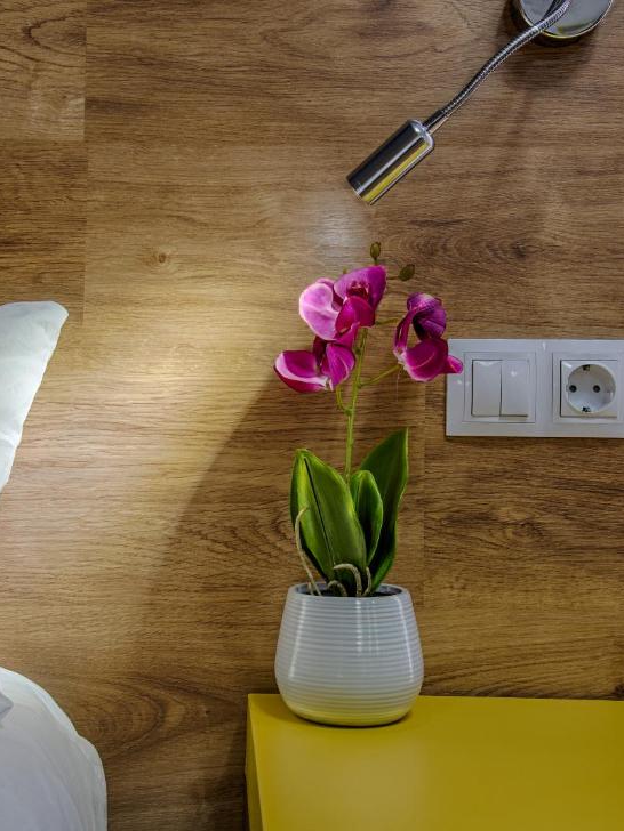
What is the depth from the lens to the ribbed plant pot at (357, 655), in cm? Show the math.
Edge pixels: (274, 660), (423, 660)
True size across the view ≈ 14.2 cm
Size in pixels = 423 - 274 = 149 px
Focal length ≈ 880 px
Distance from the camera = focal length · true size / size in pixels = 880 · 14.2 / 149 = 83.9 cm
